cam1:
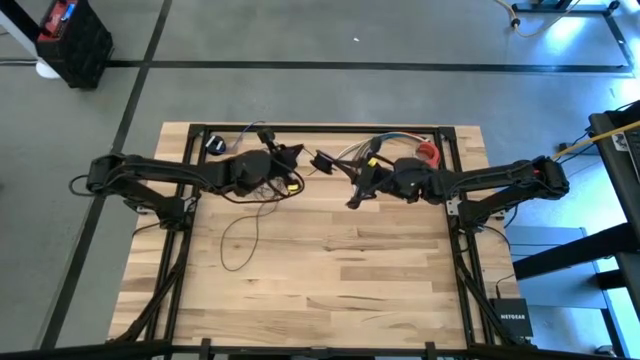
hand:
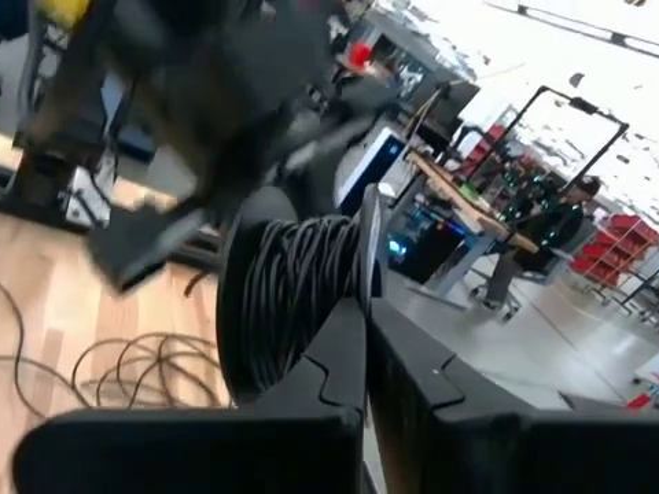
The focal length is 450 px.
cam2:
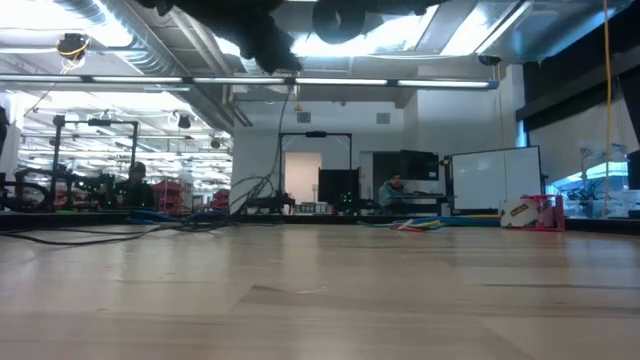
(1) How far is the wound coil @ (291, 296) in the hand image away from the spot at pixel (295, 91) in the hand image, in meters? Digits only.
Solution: 0.12
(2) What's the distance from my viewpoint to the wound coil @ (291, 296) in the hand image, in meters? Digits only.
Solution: 0.11
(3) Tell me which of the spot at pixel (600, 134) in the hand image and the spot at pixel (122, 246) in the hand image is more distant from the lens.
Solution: spot at pixel (600, 134) in the hand image
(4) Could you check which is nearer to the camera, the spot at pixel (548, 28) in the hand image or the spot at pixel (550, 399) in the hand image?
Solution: spot at pixel (550, 399) in the hand image
